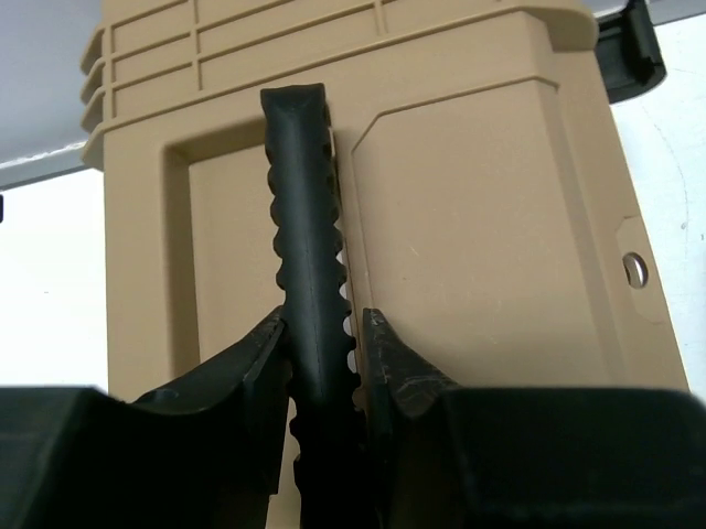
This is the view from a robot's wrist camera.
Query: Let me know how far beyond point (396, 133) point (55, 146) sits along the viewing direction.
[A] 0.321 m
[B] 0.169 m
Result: A
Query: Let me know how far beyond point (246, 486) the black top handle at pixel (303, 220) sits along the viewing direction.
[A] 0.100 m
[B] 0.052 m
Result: B
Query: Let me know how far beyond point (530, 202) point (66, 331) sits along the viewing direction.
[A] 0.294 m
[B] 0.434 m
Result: A
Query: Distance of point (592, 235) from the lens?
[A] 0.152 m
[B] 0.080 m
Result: A
